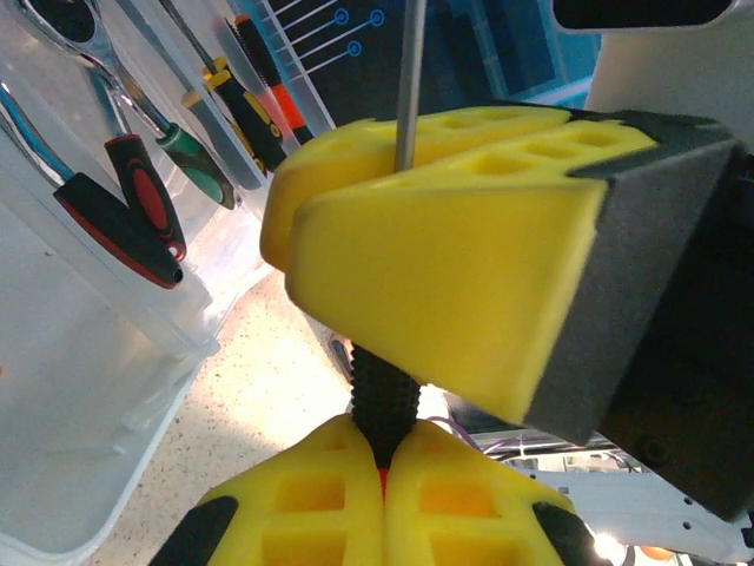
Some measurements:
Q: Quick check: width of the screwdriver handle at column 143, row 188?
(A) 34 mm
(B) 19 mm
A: (B) 19 mm
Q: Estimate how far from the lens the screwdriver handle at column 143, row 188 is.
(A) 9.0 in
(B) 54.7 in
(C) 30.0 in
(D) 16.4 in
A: (A) 9.0 in
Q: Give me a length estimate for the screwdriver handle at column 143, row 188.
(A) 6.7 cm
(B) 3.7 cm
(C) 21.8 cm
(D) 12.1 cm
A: (A) 6.7 cm
